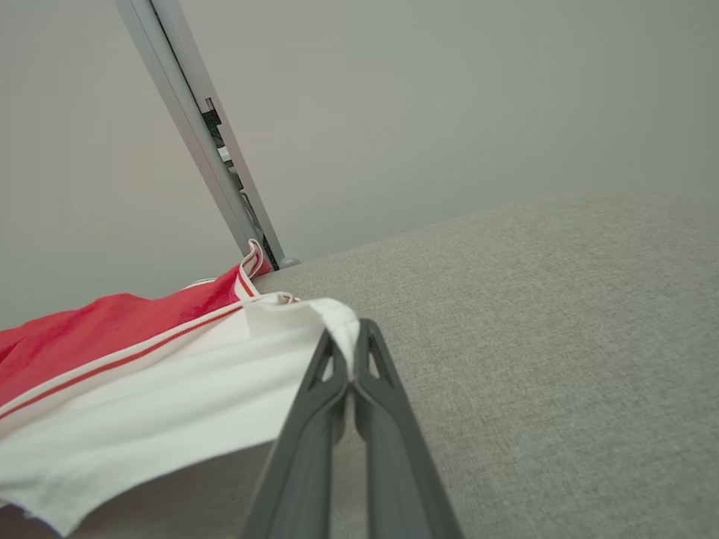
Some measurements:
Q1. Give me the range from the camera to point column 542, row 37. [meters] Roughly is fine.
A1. Estimated at 0.48 meters.

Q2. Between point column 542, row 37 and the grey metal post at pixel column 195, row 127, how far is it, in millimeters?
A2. approx 474 millimeters

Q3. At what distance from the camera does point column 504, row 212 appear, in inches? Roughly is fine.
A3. The depth is 13 inches.

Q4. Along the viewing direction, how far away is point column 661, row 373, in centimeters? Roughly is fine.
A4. I'd estimate 16 centimeters.

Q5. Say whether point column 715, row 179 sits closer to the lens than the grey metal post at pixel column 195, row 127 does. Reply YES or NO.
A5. NO

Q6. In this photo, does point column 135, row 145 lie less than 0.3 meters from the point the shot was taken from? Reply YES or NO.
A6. NO

